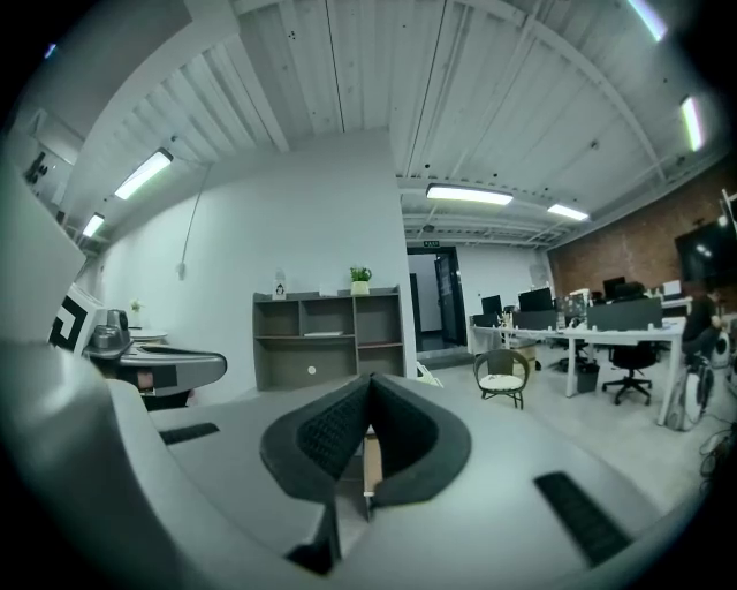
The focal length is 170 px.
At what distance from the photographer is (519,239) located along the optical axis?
348.2cm

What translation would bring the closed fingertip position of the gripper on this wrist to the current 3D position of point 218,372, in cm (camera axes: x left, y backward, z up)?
(15.0, -2.9, -2.9)

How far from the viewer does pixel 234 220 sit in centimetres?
115.0

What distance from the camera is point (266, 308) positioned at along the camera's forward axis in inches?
40.14

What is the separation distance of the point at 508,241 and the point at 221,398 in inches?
216.30

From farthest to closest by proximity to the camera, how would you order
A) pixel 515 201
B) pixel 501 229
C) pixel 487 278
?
pixel 487 278, pixel 501 229, pixel 515 201

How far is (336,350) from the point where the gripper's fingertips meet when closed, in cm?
97.0

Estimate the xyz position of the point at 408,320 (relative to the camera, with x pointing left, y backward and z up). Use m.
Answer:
(-0.226, -1.036, -0.172)

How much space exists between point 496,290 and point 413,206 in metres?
2.866

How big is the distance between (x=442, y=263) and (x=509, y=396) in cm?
315.4

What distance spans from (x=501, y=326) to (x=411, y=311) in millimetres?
2522

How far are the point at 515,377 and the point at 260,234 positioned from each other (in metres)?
2.558

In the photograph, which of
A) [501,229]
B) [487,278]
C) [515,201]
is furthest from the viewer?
[487,278]

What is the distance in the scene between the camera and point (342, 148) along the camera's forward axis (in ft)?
4.144

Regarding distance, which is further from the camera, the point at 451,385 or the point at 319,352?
the point at 451,385

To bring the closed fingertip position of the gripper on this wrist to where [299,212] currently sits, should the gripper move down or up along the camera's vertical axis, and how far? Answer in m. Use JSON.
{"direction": "up", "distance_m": 0.637}

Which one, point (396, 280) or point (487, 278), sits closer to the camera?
point (396, 280)

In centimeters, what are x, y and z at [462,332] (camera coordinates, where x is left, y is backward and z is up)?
(-204.7, -359.0, -89.3)

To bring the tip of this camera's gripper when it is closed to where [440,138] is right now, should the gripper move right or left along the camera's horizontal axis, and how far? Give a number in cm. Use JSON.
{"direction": "right", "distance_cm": 73.5}

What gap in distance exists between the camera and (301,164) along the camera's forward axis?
1.232m

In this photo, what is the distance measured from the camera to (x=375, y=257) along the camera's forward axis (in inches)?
43.25

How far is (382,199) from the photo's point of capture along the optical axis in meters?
1.170

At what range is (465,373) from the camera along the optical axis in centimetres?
267.9

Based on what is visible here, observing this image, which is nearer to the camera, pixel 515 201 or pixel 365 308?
pixel 365 308

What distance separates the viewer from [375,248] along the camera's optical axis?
43.65 inches

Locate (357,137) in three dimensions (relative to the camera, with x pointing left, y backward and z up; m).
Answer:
(0.124, -1.289, 1.431)

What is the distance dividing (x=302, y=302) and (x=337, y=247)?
16.77 inches
